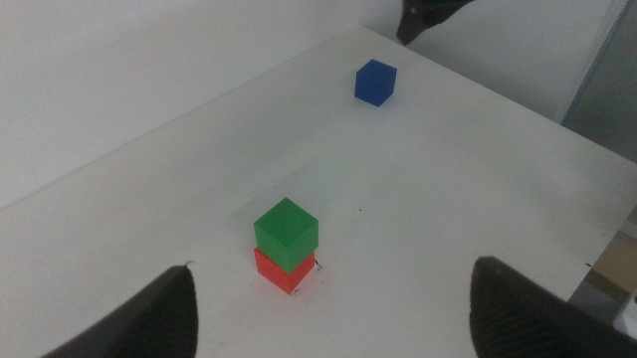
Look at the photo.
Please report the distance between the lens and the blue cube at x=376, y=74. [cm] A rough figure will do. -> ~74 cm
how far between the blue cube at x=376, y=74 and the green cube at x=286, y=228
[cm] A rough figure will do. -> ~37 cm
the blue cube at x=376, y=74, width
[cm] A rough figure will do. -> ~6 cm
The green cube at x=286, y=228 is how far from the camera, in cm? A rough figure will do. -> ~47 cm
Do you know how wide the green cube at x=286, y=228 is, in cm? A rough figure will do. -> ~7 cm
